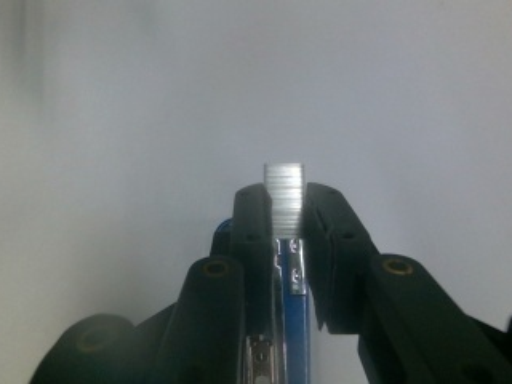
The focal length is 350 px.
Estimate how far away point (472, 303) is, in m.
0.204
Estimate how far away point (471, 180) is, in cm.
22.5
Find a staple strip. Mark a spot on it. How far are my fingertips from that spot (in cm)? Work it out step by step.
Where the fingertips would meet: at (281, 212), depth ~ 11.2 cm
Staple strip: at (284, 192), depth ~ 10.5 cm
Ahead = object depth - fingertip depth = 10.5 - 11.2 = -0.7 cm
Right of the fingertips ~ 0.0 cm
Down from the fingertips ~ -0.6 cm
Distance = sqrt(ahead**2 + right**2 + down**2) = sqrt((-0.7)**2 + 0.0**2 + (-0.6)**2) = 0.9 cm
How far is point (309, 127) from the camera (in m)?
0.243
